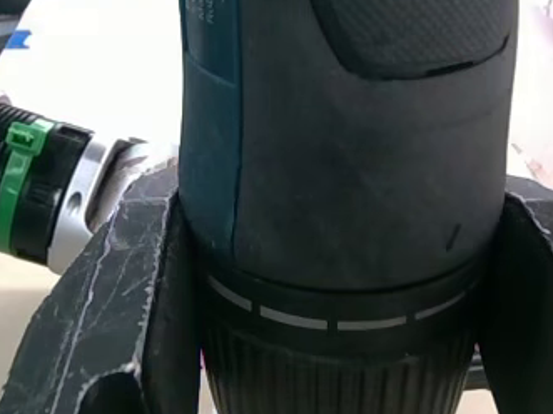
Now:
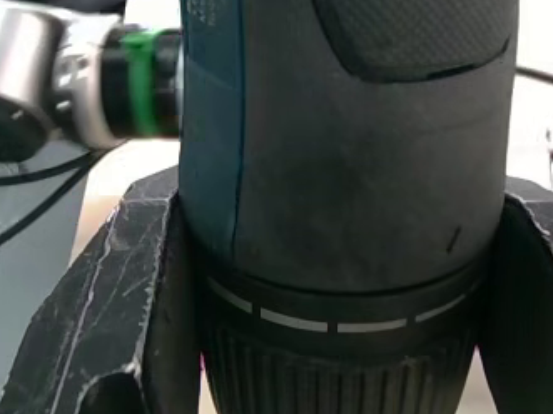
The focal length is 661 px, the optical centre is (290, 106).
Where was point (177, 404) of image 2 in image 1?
on the gripper
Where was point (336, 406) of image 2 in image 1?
on the gripper
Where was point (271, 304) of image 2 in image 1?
on the gripper
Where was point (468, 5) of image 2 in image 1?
on the gripper
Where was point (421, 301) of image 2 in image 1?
on the gripper
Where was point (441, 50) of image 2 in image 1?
on the gripper
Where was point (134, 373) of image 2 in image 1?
on the gripper
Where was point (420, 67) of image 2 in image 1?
on the gripper
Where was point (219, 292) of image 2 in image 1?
on the gripper
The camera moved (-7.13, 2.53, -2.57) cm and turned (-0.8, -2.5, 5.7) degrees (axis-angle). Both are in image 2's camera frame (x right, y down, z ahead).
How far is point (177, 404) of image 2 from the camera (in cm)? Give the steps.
Match in image 1: it moves with the camera, so can't triangulate
Estimated depth ≈ 6.6 cm
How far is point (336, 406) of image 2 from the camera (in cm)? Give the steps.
Match in image 1: it moves with the camera, so can't triangulate
Estimated depth ≈ 7.8 cm
